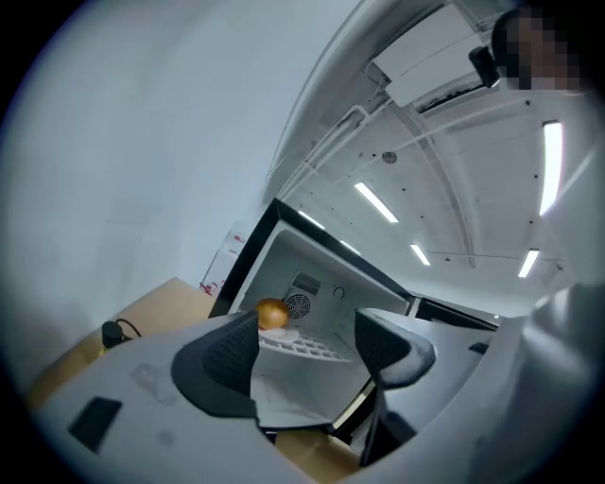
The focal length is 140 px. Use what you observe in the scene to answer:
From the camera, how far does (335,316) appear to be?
44.8cm

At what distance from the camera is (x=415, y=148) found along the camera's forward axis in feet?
5.220

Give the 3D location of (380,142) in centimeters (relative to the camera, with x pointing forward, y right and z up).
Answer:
(183.3, 122.1, 158.6)

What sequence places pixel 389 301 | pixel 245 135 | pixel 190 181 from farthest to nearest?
pixel 245 135
pixel 190 181
pixel 389 301

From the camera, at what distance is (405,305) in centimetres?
28.9

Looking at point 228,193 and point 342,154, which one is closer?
point 228,193

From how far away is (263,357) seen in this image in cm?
34.9

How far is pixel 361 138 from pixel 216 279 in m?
2.922

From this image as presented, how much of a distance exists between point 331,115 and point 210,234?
2285 millimetres

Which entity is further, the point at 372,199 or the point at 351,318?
the point at 372,199

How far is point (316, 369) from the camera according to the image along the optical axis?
374 mm

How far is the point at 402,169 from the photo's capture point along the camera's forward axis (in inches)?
79.98

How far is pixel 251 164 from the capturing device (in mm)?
924

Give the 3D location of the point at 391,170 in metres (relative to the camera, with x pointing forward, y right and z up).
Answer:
(2.175, 1.590, 1.286)

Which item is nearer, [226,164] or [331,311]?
[331,311]

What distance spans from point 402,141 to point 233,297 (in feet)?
8.698

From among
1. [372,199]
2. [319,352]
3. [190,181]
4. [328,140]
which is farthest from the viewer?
[372,199]

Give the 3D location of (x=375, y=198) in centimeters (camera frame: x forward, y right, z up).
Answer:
(225.4, 124.5, 74.0)

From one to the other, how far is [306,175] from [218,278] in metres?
2.214

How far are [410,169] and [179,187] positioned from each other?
290.9 cm

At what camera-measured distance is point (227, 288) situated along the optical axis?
0.165 metres

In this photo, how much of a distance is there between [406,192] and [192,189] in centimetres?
322.2

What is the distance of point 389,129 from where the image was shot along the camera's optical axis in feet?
5.157
